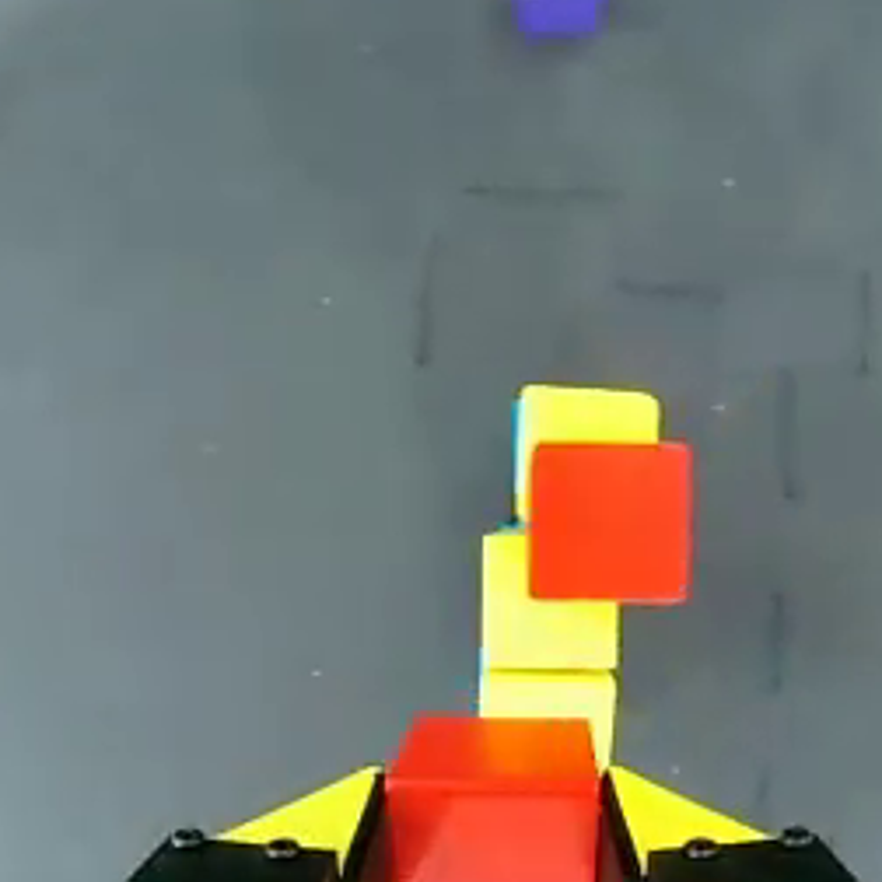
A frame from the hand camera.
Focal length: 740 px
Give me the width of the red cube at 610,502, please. about 3.0 cm
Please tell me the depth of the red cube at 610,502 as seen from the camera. about 13.5 cm
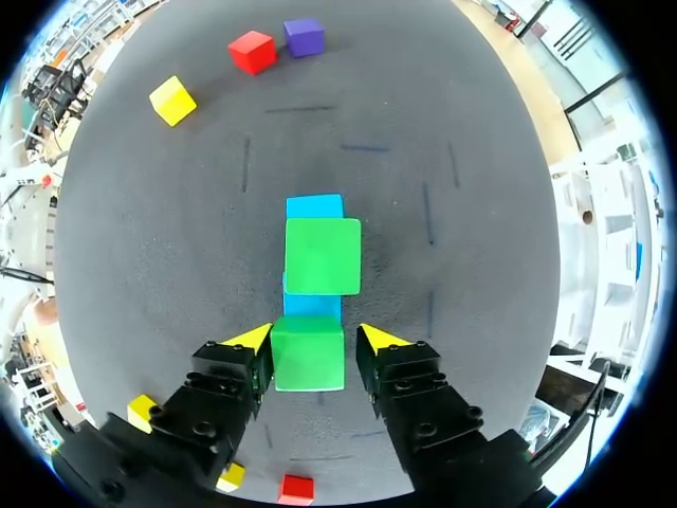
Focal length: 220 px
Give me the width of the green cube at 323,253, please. about 2.9 cm
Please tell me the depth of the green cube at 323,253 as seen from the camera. about 8.6 cm
